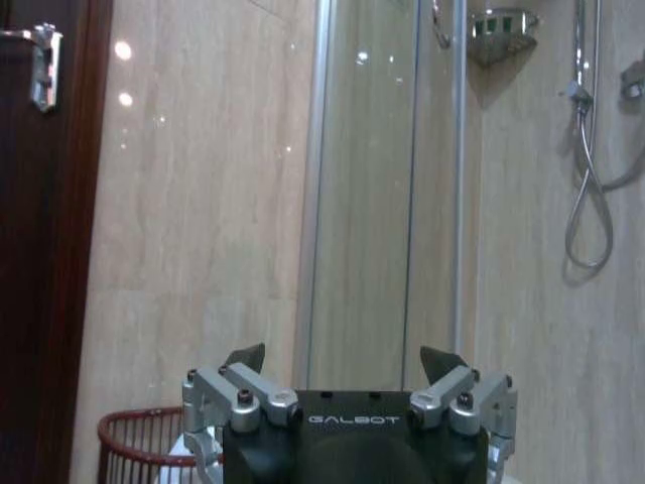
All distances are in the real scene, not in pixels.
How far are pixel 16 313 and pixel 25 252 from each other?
3.80 inches

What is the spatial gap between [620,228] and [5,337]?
5.451ft

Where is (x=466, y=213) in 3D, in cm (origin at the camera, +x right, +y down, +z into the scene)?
(54.9, -9.0, 132.5)

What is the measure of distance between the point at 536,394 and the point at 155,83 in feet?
4.607

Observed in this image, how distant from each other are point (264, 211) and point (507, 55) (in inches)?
47.08

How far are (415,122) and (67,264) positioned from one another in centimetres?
73.2

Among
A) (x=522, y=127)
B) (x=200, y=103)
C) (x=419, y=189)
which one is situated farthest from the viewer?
(x=522, y=127)

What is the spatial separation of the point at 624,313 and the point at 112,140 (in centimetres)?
146.0

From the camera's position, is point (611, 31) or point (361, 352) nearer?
point (361, 352)

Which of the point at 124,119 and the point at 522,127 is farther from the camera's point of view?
the point at 522,127

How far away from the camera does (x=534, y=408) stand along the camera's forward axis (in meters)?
1.185

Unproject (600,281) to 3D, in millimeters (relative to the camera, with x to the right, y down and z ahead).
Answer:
(889, 97, 1083)

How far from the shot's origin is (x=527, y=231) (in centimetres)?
127.2

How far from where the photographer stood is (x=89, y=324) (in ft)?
2.216

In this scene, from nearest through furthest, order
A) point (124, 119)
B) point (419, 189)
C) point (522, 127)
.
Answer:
1. point (419, 189)
2. point (124, 119)
3. point (522, 127)

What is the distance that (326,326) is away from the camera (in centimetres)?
87.9

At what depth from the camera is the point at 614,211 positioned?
3.530ft

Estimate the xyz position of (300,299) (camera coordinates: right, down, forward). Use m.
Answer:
(-0.080, 0.119, 0.926)

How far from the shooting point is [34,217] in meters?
0.709

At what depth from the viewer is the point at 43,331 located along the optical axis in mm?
642

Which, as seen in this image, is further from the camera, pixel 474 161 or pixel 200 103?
pixel 474 161

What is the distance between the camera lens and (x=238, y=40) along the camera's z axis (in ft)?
2.846

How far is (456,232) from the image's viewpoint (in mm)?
612
